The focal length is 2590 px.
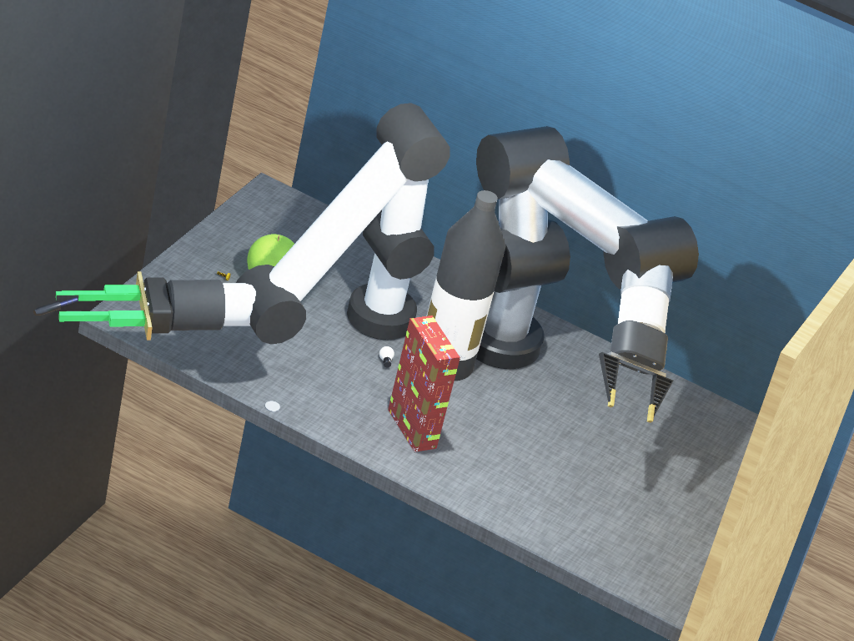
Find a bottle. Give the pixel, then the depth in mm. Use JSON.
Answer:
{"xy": [468, 280], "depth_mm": 3765}

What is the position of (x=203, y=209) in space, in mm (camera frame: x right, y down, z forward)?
(-469, -233, 5450)

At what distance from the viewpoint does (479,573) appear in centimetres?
461.6

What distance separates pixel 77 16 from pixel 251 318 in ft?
1.758

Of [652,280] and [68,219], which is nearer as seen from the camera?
[652,280]

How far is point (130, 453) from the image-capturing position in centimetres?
491.4

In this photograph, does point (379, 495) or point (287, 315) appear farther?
point (379, 495)

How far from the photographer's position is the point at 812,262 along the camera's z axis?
3969 mm

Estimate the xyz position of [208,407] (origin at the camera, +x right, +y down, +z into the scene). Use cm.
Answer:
(-42.6, 17.0, 506.3)

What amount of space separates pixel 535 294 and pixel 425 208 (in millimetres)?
452

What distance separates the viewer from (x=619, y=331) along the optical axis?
146.39 inches

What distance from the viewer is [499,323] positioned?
12.824ft

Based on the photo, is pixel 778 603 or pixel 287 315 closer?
pixel 287 315

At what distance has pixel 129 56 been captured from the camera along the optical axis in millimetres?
4047

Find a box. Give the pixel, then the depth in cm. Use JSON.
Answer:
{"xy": [424, 383], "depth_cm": 368.0}

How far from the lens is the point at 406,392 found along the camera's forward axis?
3.735 meters

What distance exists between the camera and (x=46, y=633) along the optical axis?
4.506 meters

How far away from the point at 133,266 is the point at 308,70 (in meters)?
1.751

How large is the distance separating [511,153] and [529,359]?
344 mm
